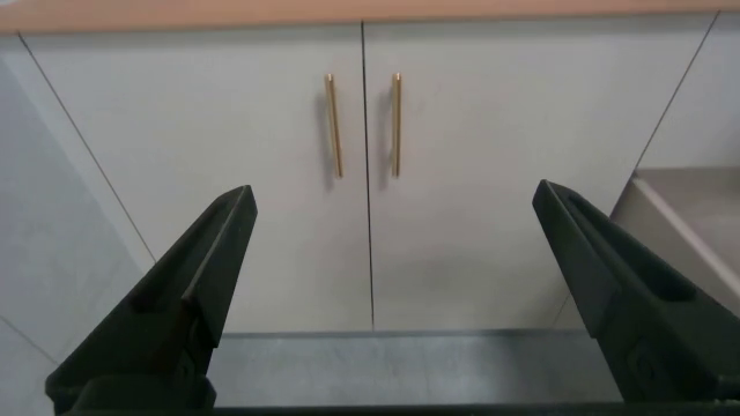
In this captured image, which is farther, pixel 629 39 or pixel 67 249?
pixel 67 249

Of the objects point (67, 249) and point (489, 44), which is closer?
point (489, 44)

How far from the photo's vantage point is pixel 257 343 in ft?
2.790

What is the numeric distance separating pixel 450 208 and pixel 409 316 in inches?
10.50

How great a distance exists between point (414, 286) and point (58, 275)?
50.6 centimetres

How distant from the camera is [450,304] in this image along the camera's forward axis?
0.687m

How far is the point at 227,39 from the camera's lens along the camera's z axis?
1.249 ft

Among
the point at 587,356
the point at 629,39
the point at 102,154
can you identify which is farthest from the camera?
the point at 587,356

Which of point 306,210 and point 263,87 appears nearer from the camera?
point 263,87

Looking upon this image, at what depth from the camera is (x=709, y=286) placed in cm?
49.1

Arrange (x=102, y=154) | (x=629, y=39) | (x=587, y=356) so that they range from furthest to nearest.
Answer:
(x=587, y=356)
(x=102, y=154)
(x=629, y=39)

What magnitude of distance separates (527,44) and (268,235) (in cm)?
41.2

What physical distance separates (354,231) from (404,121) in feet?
0.620

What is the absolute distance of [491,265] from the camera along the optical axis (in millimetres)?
618

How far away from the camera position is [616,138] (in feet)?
1.519

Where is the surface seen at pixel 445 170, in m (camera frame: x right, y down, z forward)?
(0.100, -0.054, 0.488)

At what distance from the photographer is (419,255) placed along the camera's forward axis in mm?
597

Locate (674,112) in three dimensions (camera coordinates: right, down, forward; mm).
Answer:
(360, -117, 441)

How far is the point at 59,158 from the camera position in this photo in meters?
0.472

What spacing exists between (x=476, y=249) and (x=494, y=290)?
120mm

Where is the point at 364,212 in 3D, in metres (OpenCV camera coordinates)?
(-0.004, -0.001, 0.534)

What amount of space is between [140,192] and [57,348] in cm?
22.9

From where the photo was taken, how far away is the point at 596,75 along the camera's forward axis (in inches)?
16.10
